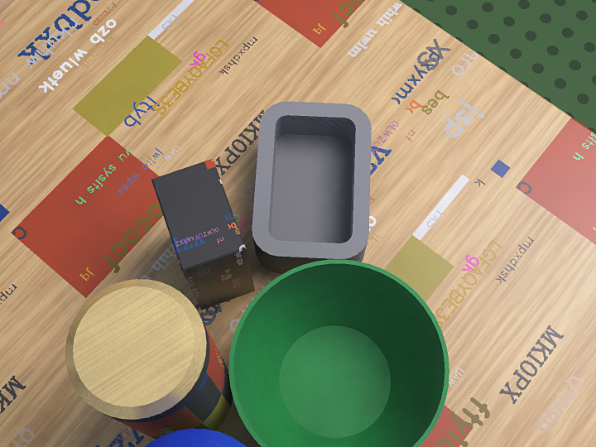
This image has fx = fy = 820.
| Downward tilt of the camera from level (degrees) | 71 |
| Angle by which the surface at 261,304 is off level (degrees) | 81 |
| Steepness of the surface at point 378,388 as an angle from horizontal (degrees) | 0 |
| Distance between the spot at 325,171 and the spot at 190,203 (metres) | 0.105 |
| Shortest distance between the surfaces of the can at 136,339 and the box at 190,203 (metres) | 0.019 |
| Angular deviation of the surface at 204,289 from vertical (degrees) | 0 |
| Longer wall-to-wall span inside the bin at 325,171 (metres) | 0.072 |
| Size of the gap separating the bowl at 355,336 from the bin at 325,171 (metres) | 0.010 |
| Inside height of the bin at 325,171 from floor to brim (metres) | 0.024 |
